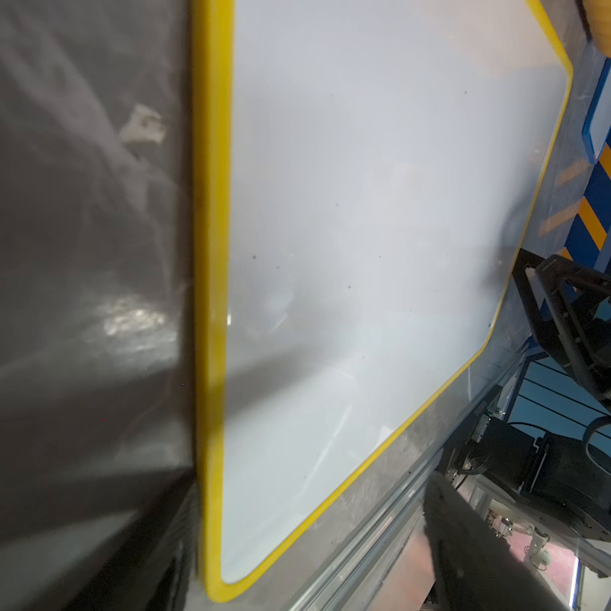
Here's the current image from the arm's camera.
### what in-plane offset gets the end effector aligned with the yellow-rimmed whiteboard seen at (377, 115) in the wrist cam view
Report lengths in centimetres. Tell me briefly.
Jog 1.7 centimetres right and 8.8 centimetres up.

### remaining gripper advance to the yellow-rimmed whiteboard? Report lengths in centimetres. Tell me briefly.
The yellow-rimmed whiteboard is 4.3 centimetres ahead.

